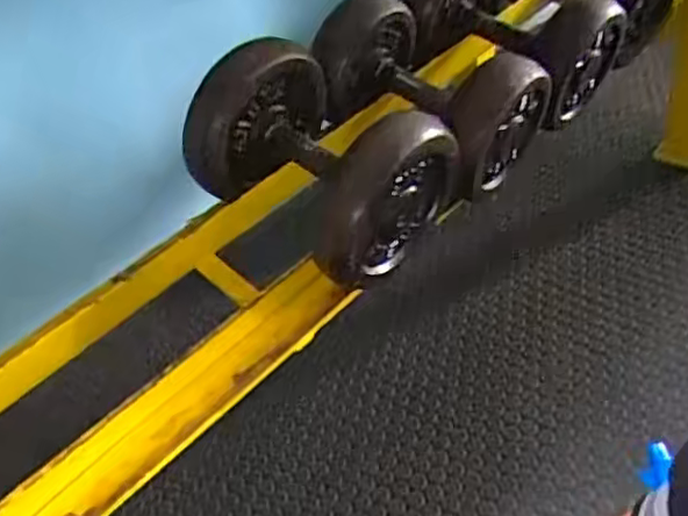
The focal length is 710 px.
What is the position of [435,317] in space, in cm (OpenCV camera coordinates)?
(12.4, 8.2, 97.3)

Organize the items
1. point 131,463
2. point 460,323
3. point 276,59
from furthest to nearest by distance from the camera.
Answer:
point 460,323 > point 276,59 > point 131,463

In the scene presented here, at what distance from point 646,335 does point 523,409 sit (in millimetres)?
200

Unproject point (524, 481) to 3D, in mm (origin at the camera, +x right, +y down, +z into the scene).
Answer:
(198, 246, 785)

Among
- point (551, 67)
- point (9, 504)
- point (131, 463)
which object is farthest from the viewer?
point (551, 67)

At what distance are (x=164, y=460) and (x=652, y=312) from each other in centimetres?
66.2

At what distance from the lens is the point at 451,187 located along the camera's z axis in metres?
0.735

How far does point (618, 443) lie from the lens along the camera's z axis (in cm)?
79.7

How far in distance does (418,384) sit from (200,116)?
0.447 metres

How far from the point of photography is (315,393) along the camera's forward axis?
0.915 m

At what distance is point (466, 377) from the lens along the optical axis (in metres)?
0.903

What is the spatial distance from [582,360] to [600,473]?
6.27 inches

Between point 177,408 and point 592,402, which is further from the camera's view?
point 592,402

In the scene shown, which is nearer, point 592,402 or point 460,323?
point 592,402

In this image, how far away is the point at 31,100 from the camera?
0.764 meters

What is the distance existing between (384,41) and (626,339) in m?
0.481

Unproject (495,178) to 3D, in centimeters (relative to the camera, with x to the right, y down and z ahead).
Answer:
(17.1, -9.0, 80.6)

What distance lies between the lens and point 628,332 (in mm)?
919

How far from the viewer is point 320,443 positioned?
33.80 inches

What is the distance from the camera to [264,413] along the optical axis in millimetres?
905

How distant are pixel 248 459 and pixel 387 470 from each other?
17.2 centimetres

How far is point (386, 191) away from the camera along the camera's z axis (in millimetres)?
637
